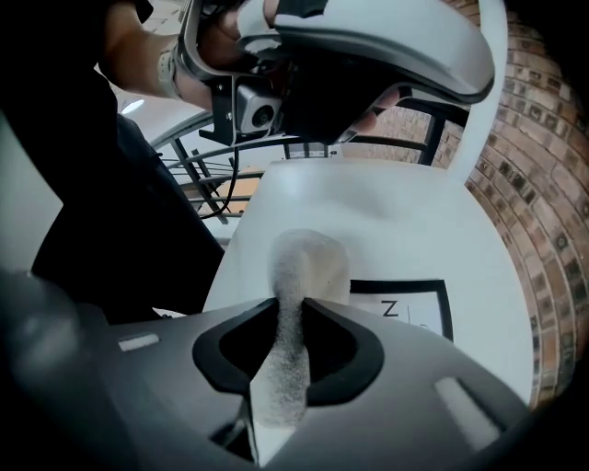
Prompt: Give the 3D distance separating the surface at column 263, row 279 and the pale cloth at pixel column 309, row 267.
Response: 3.3 inches.

